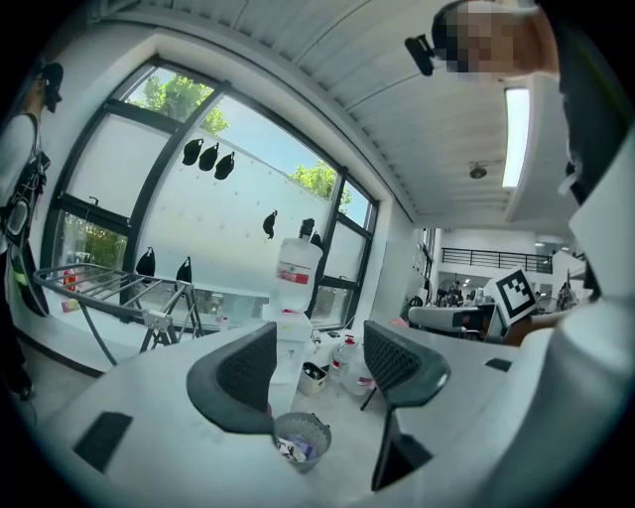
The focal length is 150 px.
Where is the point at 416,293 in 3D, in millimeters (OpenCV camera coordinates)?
(1554, 672, 2122)

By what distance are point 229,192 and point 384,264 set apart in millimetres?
2094

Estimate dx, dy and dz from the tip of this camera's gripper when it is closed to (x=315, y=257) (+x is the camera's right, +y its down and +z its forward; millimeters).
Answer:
(-37, -18, 791)

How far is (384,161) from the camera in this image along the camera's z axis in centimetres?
180.1

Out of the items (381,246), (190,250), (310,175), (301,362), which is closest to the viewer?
(301,362)

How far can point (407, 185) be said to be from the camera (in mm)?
2173

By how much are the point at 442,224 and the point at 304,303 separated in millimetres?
3139

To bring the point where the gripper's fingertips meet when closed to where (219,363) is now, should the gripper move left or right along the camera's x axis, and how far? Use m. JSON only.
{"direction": "left", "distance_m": 0.056}

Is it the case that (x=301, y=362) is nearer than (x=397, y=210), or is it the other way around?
(x=301, y=362)

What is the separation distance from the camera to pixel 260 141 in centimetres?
119.3

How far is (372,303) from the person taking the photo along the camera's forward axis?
80.25 inches

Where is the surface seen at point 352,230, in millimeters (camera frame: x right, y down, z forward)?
(466, -297, 2075)

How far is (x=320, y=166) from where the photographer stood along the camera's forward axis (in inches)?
66.36

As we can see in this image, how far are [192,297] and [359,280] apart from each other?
206.2 centimetres

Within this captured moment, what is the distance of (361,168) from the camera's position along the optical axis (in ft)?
5.80

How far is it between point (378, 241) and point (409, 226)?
1190 millimetres

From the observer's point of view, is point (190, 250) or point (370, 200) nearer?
point (190, 250)

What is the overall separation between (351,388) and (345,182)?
8.187 feet

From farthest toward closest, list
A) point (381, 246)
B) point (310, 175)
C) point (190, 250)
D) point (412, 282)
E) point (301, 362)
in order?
point (381, 246) > point (412, 282) > point (310, 175) > point (190, 250) > point (301, 362)

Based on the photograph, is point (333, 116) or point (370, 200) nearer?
point (333, 116)

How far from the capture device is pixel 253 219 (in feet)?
4.12

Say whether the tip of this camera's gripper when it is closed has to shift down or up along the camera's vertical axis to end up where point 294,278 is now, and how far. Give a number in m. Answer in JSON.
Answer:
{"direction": "down", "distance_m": 0.098}

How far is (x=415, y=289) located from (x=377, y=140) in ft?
7.13

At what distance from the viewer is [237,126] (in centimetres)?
103.0

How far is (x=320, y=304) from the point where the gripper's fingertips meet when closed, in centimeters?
189.7

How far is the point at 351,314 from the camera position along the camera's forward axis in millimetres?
2216

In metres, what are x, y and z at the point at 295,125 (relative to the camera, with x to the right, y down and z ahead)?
(-0.266, -1.368, 1.323)
